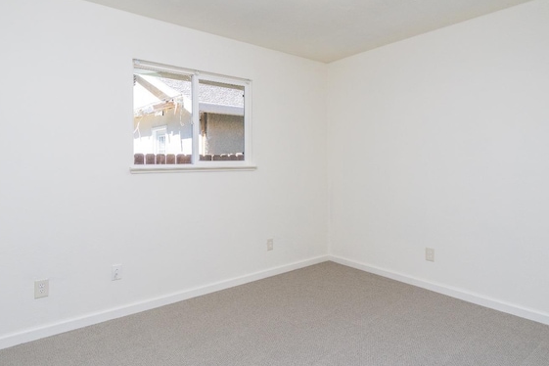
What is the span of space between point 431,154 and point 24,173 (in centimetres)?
320

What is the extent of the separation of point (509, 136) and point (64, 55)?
330 centimetres

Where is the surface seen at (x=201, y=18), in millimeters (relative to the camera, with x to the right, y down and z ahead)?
(-581, -1301, 2760)

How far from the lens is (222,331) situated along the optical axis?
95.8 inches

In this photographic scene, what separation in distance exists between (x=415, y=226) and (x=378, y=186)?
55 cm

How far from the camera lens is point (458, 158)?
303cm

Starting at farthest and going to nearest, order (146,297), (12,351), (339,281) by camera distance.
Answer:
(339,281)
(146,297)
(12,351)

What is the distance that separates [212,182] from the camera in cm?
318

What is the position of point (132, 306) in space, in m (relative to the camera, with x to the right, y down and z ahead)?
(-1.10, 0.96, 2.71)

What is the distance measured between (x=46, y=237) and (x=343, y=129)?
3001 millimetres

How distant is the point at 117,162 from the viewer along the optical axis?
2639 mm

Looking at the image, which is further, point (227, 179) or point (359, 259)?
point (359, 259)

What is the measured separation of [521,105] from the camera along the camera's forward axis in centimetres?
266

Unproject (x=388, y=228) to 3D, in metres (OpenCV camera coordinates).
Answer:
(1.15, 0.46, 3.60)

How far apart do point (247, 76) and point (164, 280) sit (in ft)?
6.56

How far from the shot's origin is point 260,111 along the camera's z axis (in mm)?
3507

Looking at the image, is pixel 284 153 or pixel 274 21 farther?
pixel 284 153

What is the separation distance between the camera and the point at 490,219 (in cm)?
285

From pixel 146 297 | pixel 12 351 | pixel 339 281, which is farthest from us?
pixel 339 281

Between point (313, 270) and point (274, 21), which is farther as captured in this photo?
point (313, 270)

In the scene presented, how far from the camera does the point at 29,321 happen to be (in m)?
2.29

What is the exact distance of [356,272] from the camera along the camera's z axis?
3.76 meters

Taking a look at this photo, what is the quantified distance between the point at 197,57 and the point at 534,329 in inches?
130
